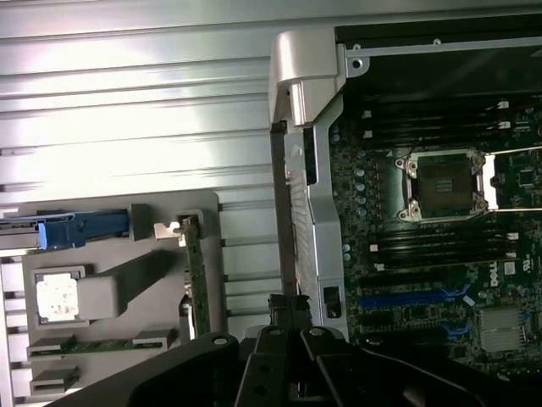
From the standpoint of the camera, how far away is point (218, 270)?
36.7 cm

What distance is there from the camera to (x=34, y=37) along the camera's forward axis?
1.201 feet

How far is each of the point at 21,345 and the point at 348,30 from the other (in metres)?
0.454

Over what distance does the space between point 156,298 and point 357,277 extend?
0.221 meters

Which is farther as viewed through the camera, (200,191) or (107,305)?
(200,191)

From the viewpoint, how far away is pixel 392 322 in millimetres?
357

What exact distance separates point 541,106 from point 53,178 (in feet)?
1.768

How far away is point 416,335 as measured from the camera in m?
0.357

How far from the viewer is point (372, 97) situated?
331mm

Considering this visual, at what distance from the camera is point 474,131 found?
1.149ft

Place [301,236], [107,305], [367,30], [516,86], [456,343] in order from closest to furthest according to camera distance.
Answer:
1. [367,30]
2. [107,305]
3. [301,236]
4. [516,86]
5. [456,343]

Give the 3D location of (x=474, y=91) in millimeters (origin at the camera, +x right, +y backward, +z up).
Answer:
(207, -334, 118)

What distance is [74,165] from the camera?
0.368 meters

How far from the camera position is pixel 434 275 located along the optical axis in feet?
1.164

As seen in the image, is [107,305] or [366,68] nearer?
[366,68]

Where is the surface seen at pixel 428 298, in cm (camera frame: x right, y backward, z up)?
(16.9, -35.4, -9.7)

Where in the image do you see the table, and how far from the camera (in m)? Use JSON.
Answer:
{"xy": [127, 102], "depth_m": 0.366}

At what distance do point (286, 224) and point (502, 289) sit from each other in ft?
0.806
